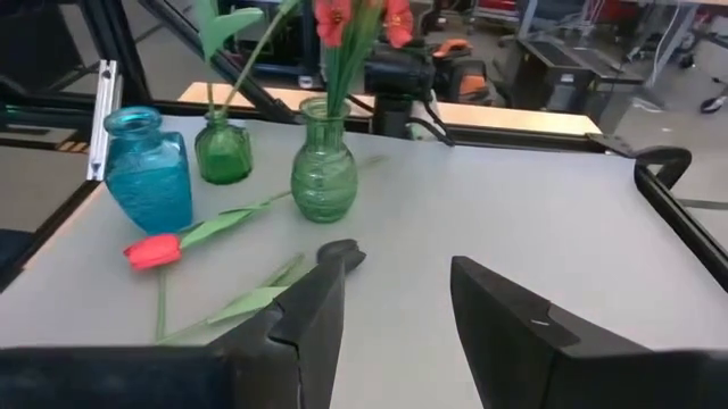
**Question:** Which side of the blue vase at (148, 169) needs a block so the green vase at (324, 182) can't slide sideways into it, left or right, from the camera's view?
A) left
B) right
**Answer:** B)

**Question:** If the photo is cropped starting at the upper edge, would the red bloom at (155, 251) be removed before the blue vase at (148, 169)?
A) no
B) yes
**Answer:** A)

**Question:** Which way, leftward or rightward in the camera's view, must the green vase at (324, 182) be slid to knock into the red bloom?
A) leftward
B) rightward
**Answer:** A)

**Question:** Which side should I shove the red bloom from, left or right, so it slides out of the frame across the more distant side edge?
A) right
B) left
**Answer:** B)

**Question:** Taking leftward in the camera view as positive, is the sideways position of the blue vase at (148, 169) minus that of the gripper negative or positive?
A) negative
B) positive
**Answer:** B)

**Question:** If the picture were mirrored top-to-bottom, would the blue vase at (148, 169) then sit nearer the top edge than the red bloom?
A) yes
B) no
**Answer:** B)

